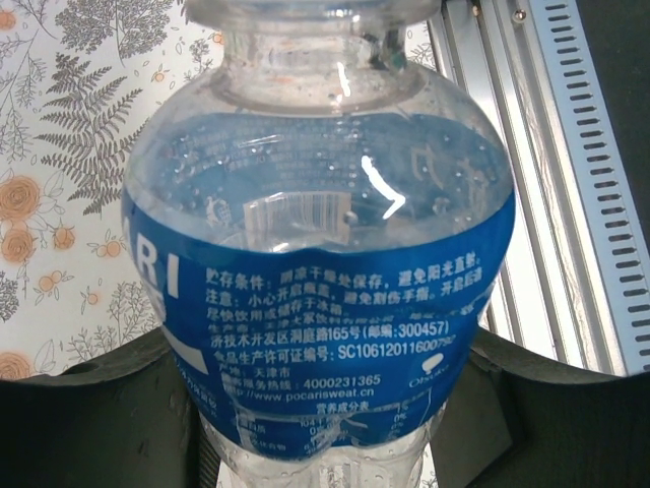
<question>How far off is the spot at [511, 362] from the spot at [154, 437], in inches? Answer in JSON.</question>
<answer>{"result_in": 3}</answer>
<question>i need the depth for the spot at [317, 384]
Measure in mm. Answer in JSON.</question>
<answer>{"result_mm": 62}</answer>
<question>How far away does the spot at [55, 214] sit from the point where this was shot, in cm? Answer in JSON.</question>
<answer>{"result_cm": 33}</answer>
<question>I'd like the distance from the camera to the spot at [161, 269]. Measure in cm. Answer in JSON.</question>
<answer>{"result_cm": 6}</answer>
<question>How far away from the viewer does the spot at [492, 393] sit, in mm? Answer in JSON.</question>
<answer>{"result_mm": 76}</answer>
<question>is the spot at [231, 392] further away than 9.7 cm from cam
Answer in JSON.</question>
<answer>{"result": false}</answer>
